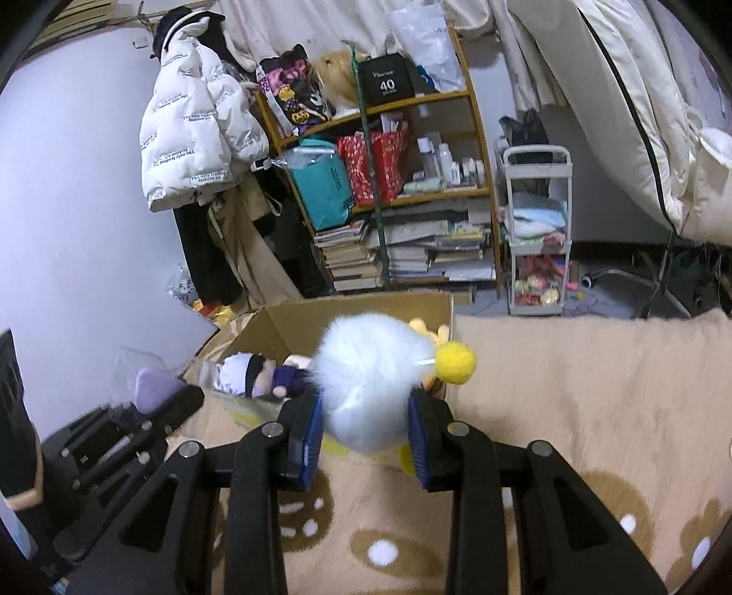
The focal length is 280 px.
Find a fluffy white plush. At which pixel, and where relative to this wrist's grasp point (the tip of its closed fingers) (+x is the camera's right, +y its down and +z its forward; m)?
(366, 389), offset (0.000, -0.005, -0.027)

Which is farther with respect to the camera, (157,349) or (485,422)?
(157,349)

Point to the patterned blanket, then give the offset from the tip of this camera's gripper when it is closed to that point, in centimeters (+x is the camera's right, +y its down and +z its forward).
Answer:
[572,412], offset (22.0, 7.9, 9.5)

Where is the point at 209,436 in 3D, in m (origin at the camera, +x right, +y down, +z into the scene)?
(-0.227, 0.194, 0.335)

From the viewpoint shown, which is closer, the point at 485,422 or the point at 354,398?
the point at 354,398

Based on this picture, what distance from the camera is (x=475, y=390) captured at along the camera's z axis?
29.8 cm

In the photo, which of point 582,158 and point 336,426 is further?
point 582,158

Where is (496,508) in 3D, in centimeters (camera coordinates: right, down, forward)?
(3.0, 4.7, 4.7)

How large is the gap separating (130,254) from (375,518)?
126.5 centimetres

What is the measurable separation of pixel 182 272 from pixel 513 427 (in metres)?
1.299

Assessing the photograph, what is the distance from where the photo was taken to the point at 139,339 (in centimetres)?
92.9

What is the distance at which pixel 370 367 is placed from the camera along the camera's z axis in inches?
4.12

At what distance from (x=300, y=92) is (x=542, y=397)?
1.042 metres

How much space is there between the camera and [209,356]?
52.8cm

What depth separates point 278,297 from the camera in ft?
3.907

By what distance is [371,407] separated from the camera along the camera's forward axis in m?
0.102

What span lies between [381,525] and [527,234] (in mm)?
770

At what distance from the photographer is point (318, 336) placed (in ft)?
1.198

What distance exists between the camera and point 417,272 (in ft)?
3.479
